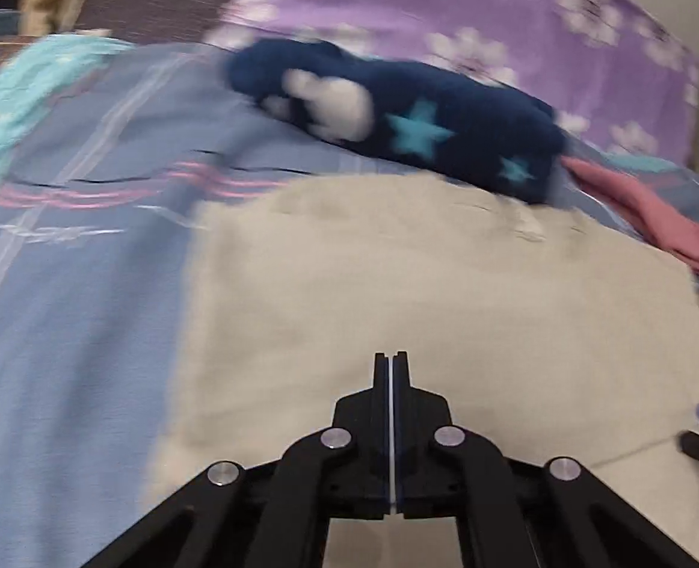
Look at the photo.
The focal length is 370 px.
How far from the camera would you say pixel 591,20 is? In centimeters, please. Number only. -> 65.6
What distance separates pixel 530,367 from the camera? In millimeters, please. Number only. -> 180
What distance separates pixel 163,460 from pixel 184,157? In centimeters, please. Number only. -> 21.6
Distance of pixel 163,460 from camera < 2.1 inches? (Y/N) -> N
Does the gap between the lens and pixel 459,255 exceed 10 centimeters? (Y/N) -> Y
